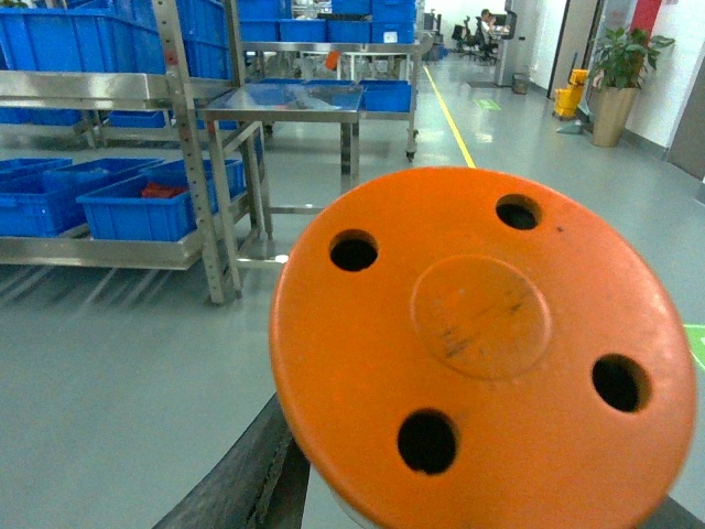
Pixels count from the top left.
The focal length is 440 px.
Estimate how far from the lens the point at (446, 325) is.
7.8 centimeters

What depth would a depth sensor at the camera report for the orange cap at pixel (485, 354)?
7.6 centimeters

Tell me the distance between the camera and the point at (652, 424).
7.1 centimeters

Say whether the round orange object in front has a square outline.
No, its outline is round.

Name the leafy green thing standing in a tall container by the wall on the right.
A potted plant.

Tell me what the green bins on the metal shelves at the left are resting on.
The bins are blue, and they rest on metal shelves.

